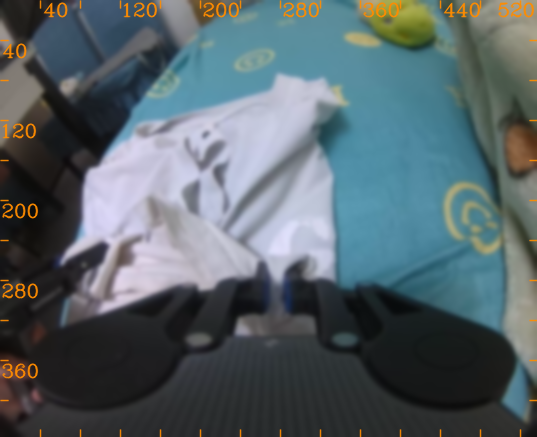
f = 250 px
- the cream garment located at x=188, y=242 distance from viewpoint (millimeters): 153
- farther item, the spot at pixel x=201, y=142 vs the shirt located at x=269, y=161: spot at pixel x=201, y=142
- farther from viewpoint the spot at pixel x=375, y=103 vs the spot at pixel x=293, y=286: spot at pixel x=375, y=103
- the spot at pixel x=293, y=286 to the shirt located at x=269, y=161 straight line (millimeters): 112
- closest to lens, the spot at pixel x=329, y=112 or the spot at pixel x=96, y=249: spot at pixel x=96, y=249
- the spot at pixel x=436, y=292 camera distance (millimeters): 139
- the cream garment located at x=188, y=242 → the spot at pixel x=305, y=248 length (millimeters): 80
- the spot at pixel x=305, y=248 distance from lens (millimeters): 173
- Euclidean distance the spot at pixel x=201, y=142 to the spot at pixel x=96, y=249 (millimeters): 145
